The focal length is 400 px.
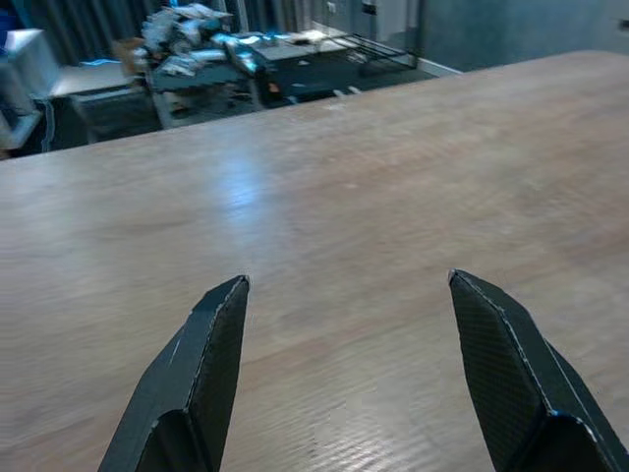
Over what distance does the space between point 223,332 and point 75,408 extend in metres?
0.159

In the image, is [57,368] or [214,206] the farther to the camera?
[214,206]

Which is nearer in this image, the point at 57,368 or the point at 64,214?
the point at 57,368

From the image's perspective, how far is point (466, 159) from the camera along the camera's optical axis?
0.383 meters

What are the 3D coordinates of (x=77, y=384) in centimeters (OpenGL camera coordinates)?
(-12.3, -7.6, -20.3)

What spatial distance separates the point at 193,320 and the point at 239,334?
18mm

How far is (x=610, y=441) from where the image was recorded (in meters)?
0.061

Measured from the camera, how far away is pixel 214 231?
30.4 centimetres

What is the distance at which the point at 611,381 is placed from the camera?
0.616 feet

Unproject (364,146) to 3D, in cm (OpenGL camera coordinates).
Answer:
(4.7, 9.3, -41.7)

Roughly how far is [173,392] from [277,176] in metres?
0.316

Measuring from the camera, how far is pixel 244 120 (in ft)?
1.653

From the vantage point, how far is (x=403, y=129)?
1.475 feet

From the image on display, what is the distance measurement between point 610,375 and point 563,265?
0.266 feet

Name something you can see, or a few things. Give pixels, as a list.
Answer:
- low cluttered shelf (237, 59)

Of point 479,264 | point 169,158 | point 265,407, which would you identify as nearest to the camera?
point 265,407

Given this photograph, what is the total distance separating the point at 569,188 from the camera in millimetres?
332

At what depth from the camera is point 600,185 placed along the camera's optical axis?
0.333 metres
